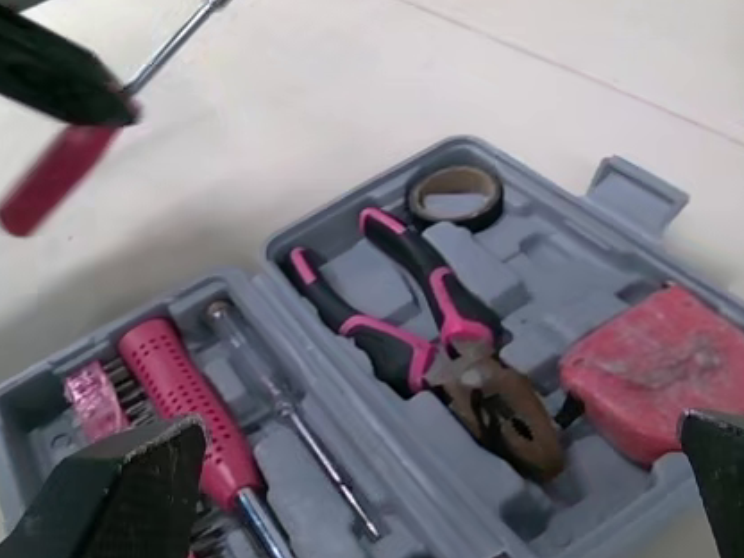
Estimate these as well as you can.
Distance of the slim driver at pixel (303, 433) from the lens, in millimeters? 244 millimeters
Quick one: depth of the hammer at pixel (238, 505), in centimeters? 23 centimeters
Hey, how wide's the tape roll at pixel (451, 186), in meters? 0.04 meters
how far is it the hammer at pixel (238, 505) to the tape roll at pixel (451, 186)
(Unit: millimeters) 180 millimeters
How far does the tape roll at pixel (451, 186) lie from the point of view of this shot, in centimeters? 32 centimeters
